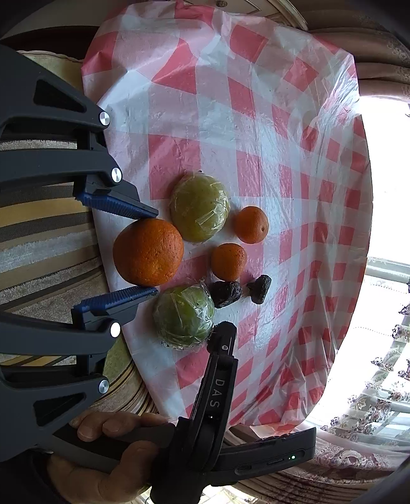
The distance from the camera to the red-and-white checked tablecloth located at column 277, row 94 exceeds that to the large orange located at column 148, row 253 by 13 centimeters.
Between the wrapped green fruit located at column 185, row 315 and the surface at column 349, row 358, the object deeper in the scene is the surface at column 349, row 358.
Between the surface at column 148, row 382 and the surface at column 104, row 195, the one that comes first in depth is the surface at column 104, row 195.
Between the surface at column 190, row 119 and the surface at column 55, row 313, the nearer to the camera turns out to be the surface at column 55, row 313.
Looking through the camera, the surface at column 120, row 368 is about 14 centimeters away.
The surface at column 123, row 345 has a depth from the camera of 15 centimeters.
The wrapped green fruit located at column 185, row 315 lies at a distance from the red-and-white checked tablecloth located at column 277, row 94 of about 36 centimeters.
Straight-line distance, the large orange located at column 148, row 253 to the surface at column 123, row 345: 10 centimeters.
